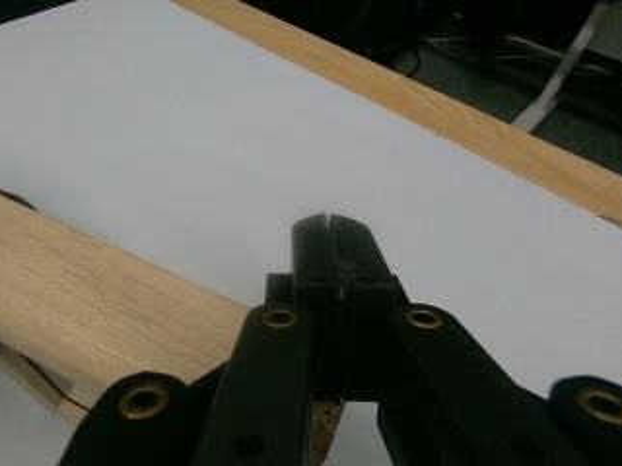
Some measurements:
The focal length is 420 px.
which farther pixel (125, 309) vs pixel (459, 288): pixel (459, 288)
depth at pixel (111, 76): 35.6 centimeters
camera range to pixel (597, 241): 29.8 centimeters
depth reading for pixel (601, 70): 177.3 centimeters
